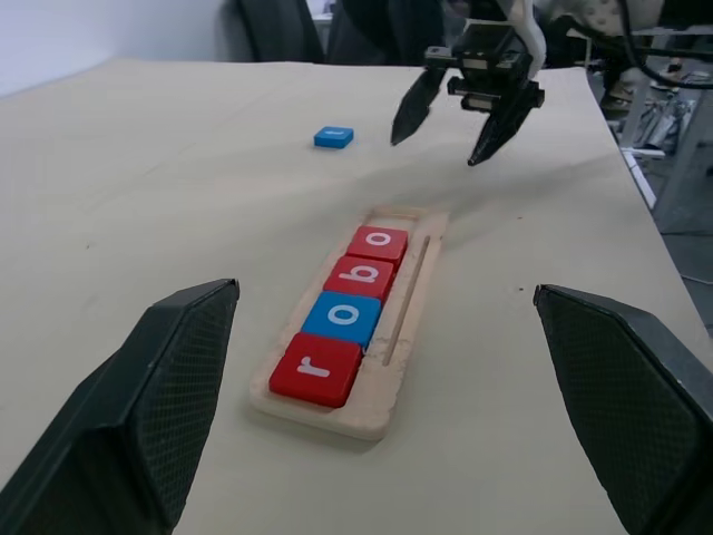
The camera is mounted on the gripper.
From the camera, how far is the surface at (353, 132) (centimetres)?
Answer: That's 42.9 centimetres.
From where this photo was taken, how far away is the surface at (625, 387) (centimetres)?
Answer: Roughly 7.0 centimetres from the viewpoint.
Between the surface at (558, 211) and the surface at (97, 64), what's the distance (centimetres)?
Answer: 79.7 centimetres
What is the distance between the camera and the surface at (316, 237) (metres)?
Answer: 0.292 metres, roughly.
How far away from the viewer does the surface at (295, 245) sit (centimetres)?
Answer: Maybe 28.5 centimetres.
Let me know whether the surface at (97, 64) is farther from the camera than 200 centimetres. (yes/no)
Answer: no
